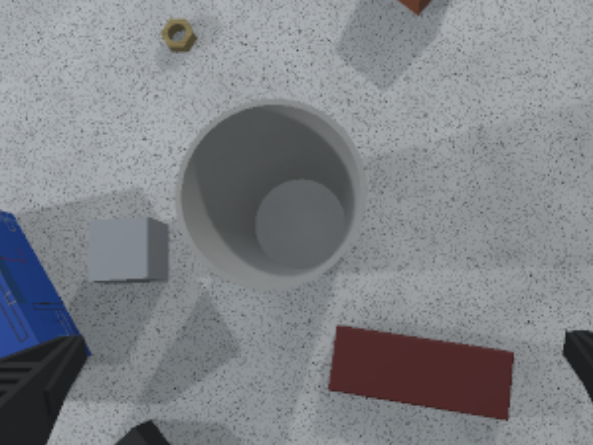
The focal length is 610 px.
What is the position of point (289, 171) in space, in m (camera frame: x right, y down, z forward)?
(-0.004, -0.031, 0.364)

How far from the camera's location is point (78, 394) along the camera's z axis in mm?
383

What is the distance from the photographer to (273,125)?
0.302 m

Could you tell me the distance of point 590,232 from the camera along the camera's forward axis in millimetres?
353

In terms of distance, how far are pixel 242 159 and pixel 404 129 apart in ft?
0.369

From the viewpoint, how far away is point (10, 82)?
0.421 meters

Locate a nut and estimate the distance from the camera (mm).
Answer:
(172, 30), 404 mm

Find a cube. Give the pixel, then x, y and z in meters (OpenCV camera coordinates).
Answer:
(127, 250), at (-0.097, 0.016, 0.354)

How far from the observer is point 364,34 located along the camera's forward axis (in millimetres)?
390

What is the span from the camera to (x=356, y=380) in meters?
0.342

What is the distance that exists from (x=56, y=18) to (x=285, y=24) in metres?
0.162

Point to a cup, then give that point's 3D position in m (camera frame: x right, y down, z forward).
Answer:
[271,194], at (-0.015, -0.017, 0.379)

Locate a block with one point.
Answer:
[422, 372]

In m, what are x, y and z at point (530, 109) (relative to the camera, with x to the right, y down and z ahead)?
(0.143, -0.069, 0.368)

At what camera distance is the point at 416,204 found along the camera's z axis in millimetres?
370

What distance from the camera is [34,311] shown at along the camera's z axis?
0.354m
